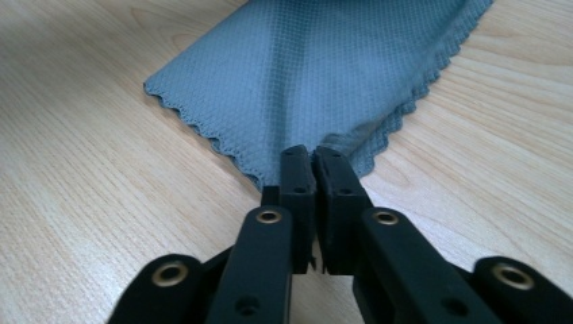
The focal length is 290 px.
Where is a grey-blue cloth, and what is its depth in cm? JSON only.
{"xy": [307, 73], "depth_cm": 14.5}
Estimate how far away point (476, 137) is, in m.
0.132
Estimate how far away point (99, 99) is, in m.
0.149
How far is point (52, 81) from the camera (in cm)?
15.7
